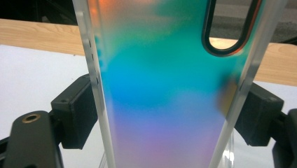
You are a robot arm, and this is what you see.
> What's the camera-distance offset of pixel column 51, row 47 beyond pixel column 281, row 75 (centimeters)? Return JSON.
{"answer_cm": 9.7}
> What's the camera-distance offset of pixel column 282, row 30 beyond pixel column 39, row 45 (centimeters)? Return JSON.
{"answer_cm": 84.2}
> What's the camera-distance offset of pixel column 35, row 100 beyond pixel column 288, row 95 (centimeters)? Return JSON.
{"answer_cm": 4.3}
> Find the depth of pixel column 245, row 147. (in centimeters) Return JSON.
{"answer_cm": 18.1}
> Estimate the true distance between pixel column 245, row 147 and pixel column 282, row 30. (in centimeters) Return JSON.
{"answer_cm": 147.9}
